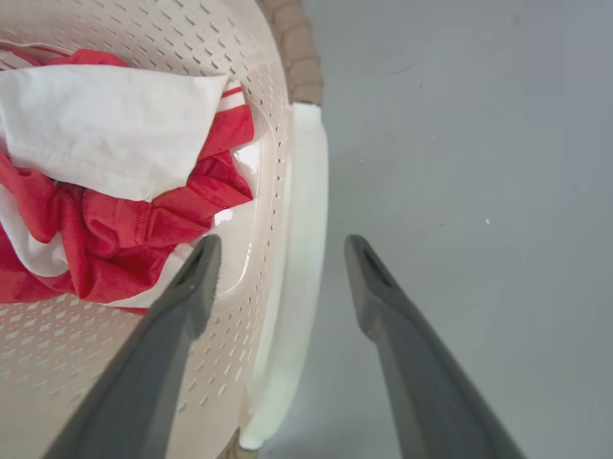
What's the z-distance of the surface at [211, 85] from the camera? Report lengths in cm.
about 21.4 centimeters
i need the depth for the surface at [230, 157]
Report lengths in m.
about 0.247 meters
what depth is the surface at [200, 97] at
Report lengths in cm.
about 21.3 centimeters
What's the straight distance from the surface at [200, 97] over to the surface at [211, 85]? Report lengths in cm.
about 1.1 centimeters
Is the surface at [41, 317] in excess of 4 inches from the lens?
yes
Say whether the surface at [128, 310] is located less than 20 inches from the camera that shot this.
yes
